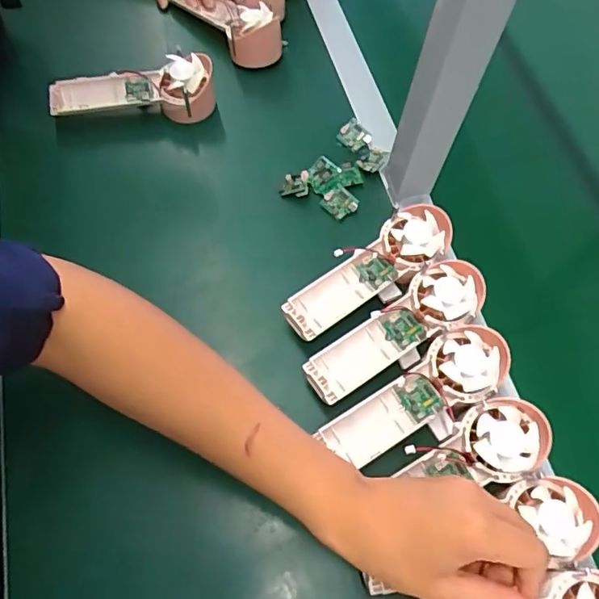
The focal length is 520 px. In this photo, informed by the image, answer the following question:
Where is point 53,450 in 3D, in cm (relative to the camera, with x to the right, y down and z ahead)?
(-19.6, 12.0, 41.8)

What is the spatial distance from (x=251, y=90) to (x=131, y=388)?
424 mm

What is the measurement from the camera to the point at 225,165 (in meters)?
0.59

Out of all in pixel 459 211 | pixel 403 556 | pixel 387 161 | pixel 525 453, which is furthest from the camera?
pixel 459 211

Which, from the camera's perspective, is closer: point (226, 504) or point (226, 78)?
point (226, 504)

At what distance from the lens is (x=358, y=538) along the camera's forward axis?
1.077ft

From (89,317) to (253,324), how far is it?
0.18 m

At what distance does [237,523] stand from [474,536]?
19.2 centimetres

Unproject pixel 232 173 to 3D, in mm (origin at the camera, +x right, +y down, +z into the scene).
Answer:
(-75, -141, 586)

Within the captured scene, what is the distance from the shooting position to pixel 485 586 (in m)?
0.33

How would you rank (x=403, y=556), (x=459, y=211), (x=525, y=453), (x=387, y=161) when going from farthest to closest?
(x=459, y=211) → (x=387, y=161) → (x=525, y=453) → (x=403, y=556)

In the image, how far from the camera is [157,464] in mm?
428

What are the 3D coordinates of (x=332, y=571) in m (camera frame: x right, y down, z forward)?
(0.025, 0.209, 0.402)

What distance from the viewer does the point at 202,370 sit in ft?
1.12

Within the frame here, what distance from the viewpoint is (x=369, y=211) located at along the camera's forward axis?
543mm

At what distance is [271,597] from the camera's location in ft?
1.30

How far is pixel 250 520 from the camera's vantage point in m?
0.42

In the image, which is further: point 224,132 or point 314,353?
point 224,132

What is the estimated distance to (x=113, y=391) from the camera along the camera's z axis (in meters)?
0.35

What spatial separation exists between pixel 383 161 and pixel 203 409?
1.158 ft

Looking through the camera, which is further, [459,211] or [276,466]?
[459,211]

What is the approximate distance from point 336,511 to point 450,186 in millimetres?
569

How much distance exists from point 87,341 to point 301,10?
0.55 metres
